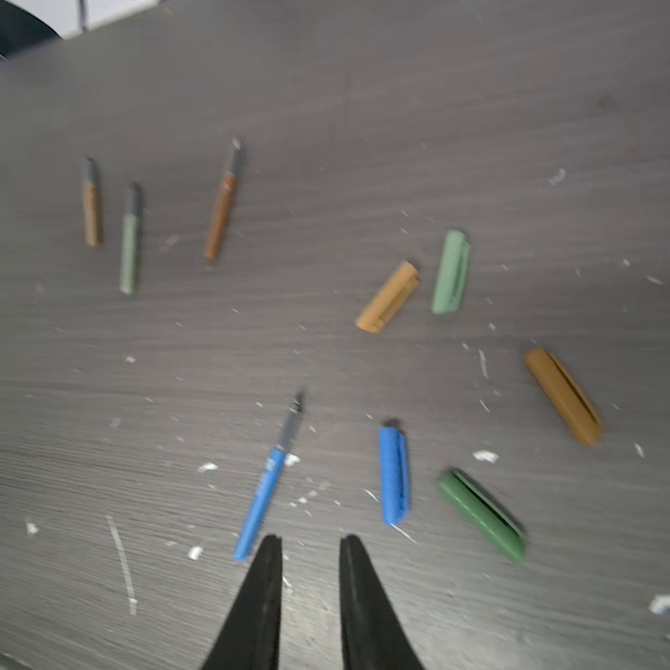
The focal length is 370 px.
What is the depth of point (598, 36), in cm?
28.1
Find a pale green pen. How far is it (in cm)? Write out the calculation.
Position in the image: (130, 235)
Endpoints: (127, 294), (134, 184)
Apparent size = √((134 − 127)² + (294 − 184)²) = 110 px
True size ≈ 12.3 cm
Depth = focal length × true size / apparent size = 370 × 12.3 / 110 = 41.4 cm
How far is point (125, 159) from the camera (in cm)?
44.4
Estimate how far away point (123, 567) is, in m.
0.32
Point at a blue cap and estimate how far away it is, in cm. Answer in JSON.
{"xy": [390, 438], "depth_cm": 25.7}
